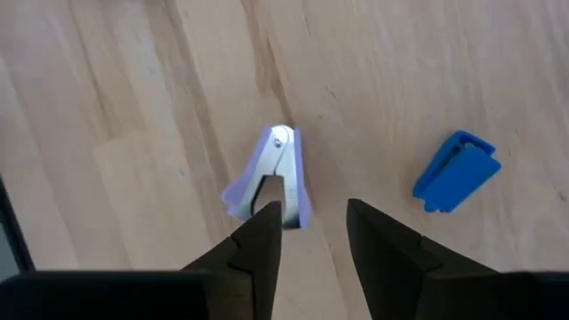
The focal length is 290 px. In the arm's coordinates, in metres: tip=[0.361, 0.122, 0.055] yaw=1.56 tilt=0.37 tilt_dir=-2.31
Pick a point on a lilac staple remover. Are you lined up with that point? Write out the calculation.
Lilac staple remover: at (290, 164)
Where the gripper would land: (331, 184)
Offset right in the picture ≈ -0.020 m
Offset up in the picture ≈ 0.012 m
Picture right, in the arm's axes = (cos(yaw), sin(yaw)) = (cos(1.56), sin(1.56)) = (0.011, 1.000)
Picture up, in the arm's axes = (-sin(yaw), cos(yaw)) = (-1.000, 0.011)
Move = offset right * picture right + offset up * picture up = -0.020 * (0.011, 1.000) + 0.012 * (-1.000, 0.011) = (-0.012, -0.020) m
Goal = tip + move = (0.361, 0.122) + (-0.012, -0.020) = (0.349, 0.102) m
Length of the move = sqrt((-0.012)^2 + (-0.020)^2) = 0.023 m
Lined up (within 0.02 m)? 0.023 >= 0.02, so no
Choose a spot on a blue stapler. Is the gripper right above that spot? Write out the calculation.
Blue stapler: at (456, 171)
Where the gripper would land: (331, 184)
Offset right in the picture ≈ 0.056 m
Offset up in the picture ≈ 0.013 m
Picture right, in the arm's axes = (cos(yaw), sin(yaw)) = (cos(1.56), sin(1.56)) = (0.011, 1.000)
Picture up, in the arm's axes = (-sin(yaw), cos(yaw)) = (-1.000, 0.011)
Move = offset right * picture right + offset up * picture up = 0.056 * (0.011, 1.000) + 0.013 * (-1.000, 0.011) = (-0.012, 0.056) m
Goal = tip + move = (0.361, 0.122) + (-0.012, 0.056) = (0.349, 0.178) m
Length of the move = sqrt((-0.012)^2 + 0.056^2) = 0.057 m
Lined up (within 0.02 m)? 0.057 >= 0.02, so no
